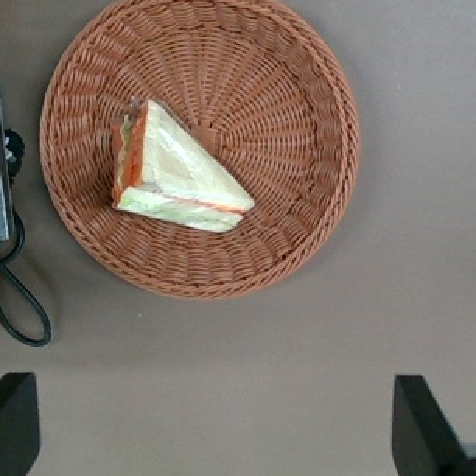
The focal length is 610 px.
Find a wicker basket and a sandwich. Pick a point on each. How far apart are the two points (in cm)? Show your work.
Wicker basket: pixel (218, 52), depth ≈ 57.2 cm
Sandwich: pixel (170, 181), depth ≈ 50.1 cm
Offset in the image plane ≈ 12.8 cm
Depth offset = 57.2 - 50.1 = 7.1 cm
Straight-line distance = √(offset in the image plane² + depth offset²) = √(12.8² + 7.1²) = 14.6 cm
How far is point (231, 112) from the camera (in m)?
0.581
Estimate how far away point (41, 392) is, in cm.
66.0
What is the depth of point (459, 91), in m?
0.602
